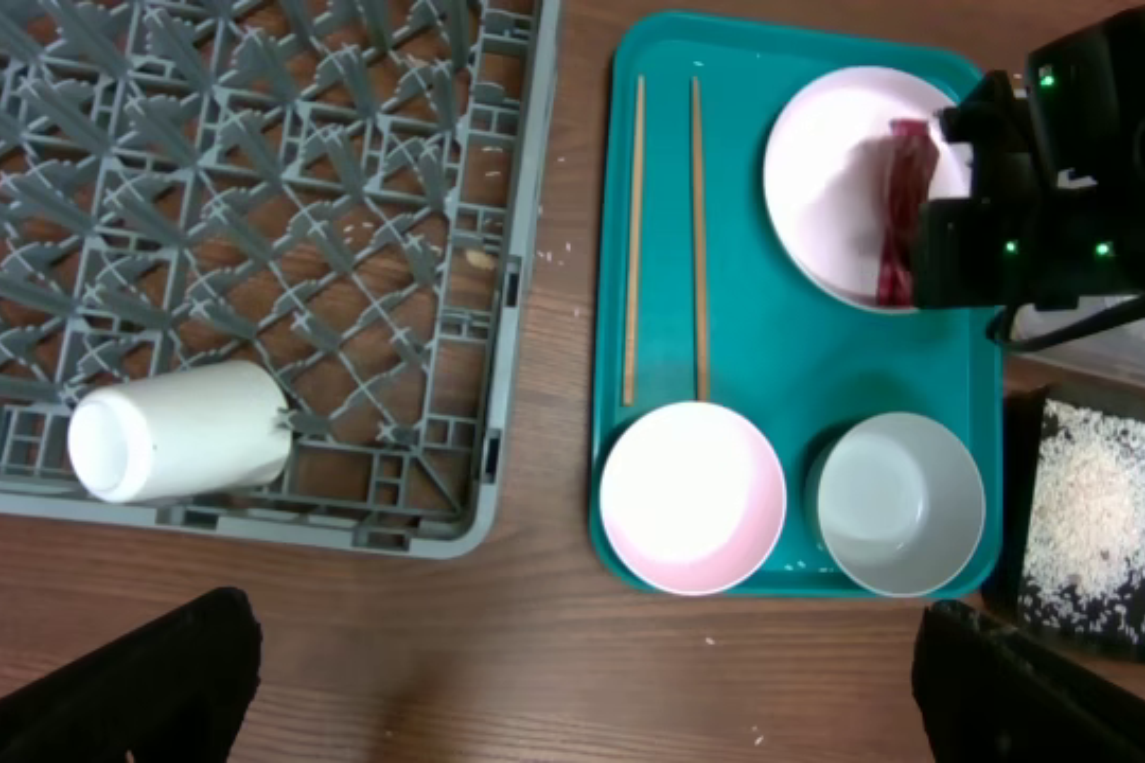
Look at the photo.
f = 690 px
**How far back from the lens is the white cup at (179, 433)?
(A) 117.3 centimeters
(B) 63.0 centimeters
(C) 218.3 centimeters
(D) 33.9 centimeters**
(D) 33.9 centimeters

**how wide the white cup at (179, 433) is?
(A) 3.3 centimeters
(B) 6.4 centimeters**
(B) 6.4 centimeters

